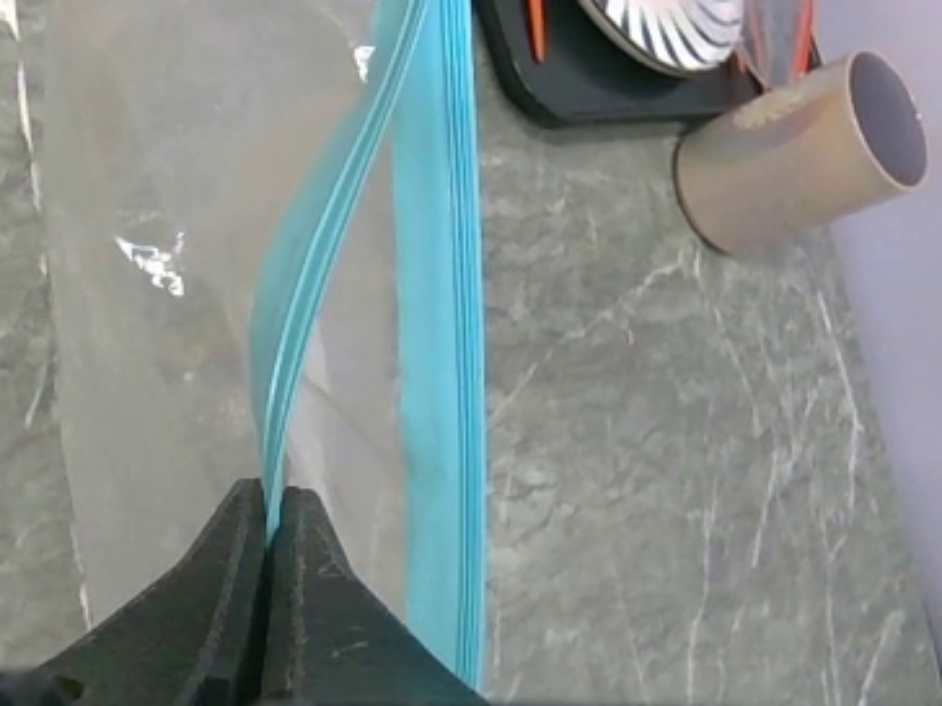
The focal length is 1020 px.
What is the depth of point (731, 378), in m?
0.622
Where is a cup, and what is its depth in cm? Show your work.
Pixel: (808, 151)
Opposite edges: (771, 91), (825, 222)
Apparent size = sqrt((825 - 771)^2 + (222 - 91)^2) = 142 px
Physical size ≈ 8.3 cm
Depth = focal length * physical size / apparent size = 1020 * 8.3 / 142 = 59.6 cm
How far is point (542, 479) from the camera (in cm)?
50.9
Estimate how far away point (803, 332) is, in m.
0.683
